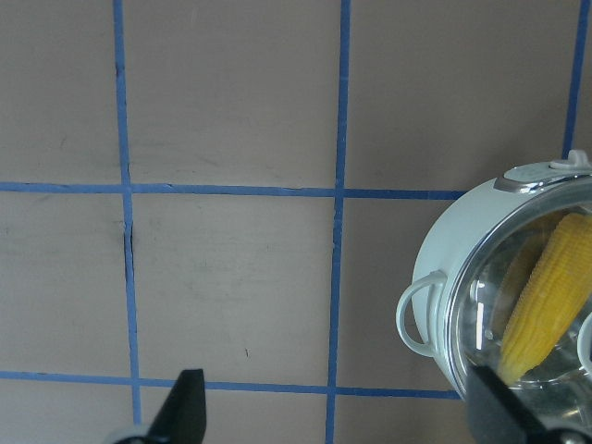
1. How far forward of the tool tip is the lid at (521, 302), along the tool axis? Answer in meters.
Approx. 0.248 m.
2. how far r the fingers from the corn at (558, 289)
Answer in meters.
Approx. 0.316 m.
3. Looking down from my wrist, is the lid at (521, 302) off to my left?
Nope.
